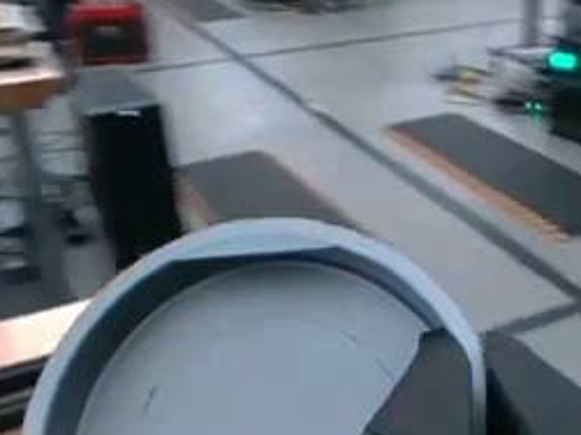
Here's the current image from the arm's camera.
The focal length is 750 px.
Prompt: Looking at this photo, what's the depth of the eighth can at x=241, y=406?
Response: 0.11m

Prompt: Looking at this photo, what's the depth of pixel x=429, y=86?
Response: 4.56m

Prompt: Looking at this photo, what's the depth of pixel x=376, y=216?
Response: 2.98m

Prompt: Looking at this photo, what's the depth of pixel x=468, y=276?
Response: 2.52m

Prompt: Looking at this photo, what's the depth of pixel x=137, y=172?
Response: 2.54m

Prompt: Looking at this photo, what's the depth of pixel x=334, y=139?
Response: 3.81m

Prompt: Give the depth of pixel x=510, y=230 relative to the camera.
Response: 2.79m

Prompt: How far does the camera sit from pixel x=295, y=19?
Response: 6.14m

